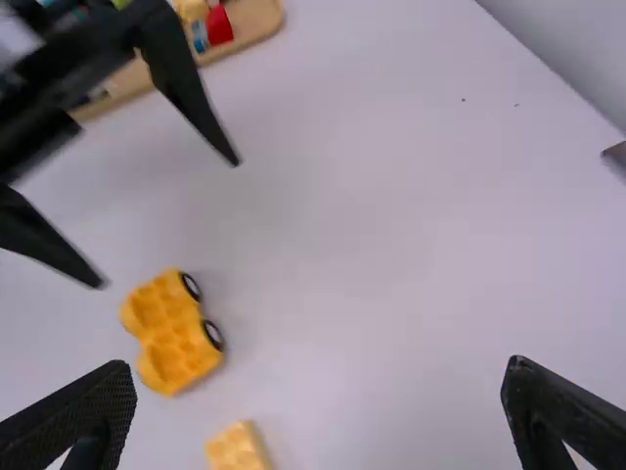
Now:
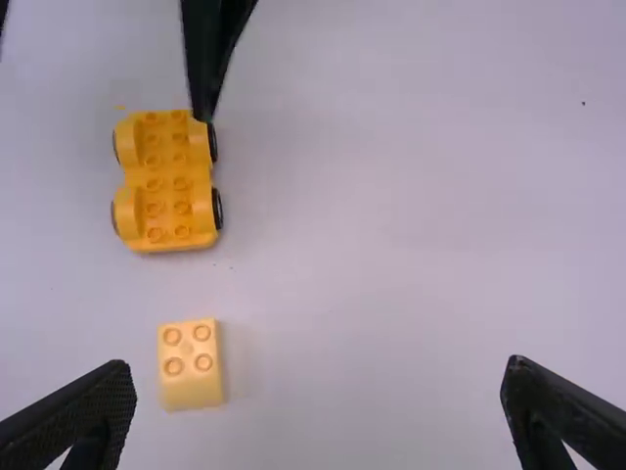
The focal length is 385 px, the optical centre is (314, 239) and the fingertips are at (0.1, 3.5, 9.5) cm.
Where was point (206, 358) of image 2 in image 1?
[247, 454]
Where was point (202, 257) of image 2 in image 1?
[218, 377]
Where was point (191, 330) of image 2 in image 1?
[228, 437]
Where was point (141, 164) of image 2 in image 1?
[147, 328]
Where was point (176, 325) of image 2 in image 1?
[216, 439]
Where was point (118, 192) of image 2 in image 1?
[137, 356]
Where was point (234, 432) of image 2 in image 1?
out of view
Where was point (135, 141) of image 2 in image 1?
[136, 314]
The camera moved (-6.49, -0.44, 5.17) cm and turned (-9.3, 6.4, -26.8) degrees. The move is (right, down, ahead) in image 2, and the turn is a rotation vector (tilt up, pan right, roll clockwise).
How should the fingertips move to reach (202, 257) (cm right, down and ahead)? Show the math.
In image 1: (218, 377)
Lens distortion: small
With the camera's turn undone = (218, 377) rotated by (9.3, -6.4, 26.8) degrees = (137, 249)
Shift in x = 137 − 202 = -65 px
Pixels from centre = 137 − 314 = -177 px
Depth = (focal length × move right − pixels from centre × move ahead) ÷ shift = (385 × (-6.49) − (-177) × 5.17) ÷ (-65) = (-2498.65 − (-915.09)) ÷ (-65) = -1583.56 ÷ (-65) = 24.4 cm
Right of the camera = (x − centre x) × depth ÷ focal length = (202 − 314) × 24.4 ÷ 385 = -7.1 cm
Down from the camera = (y − centre y) × depth ÷ focal length = (257 − 239) × 24.4 ÷ 385 = 1.1 cm
From the fingertips = (right, down, depth) − fingertips = (-7.1, 1.1, 24.4) − (0.1, 3.5, 9.5) = (-7.2, -2.4, 14.9) cm
Would the fingertips close on that exact spot? no
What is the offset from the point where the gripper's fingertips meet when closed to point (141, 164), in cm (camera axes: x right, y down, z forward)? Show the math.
In image 1: (147, 328)
Lens distortion: small
With the camera's turn undone = (147, 328) rotated by (9.3, -6.4, 26.8) degrees = (87, 171)
Shift in x = 87 − 141 = -54 px
Pixels from centre = 87 − 314 = -227 px
Depth = (focal length × move right − pixels from centre × move ahead) ÷ shift = (385 × (-6.49) − (-227) × 5.17) ÷ (-54) = (-2498.65 − (-1173.59)) ÷ (-54) = -1325.06 ÷ (-54) = 24.5 cm
Right of the camera = (x − centre x) × depth ÷ focal length = (141 − 314) × 24.5 ÷ 385 = -11.0 cm
Down from the camera = (y − centre y) × depth ÷ focal length = (164 − 239) × 24.5 ÷ 385 = -4.8 cm
From the fingertips = (right, down, depth) − fingertips = (-11.0, -4.8, 24.5) − (0.1, 3.5, 9.5) = (-11.1, -8.3, 15.0) cm
Would the fingertips close on that exact spot? no
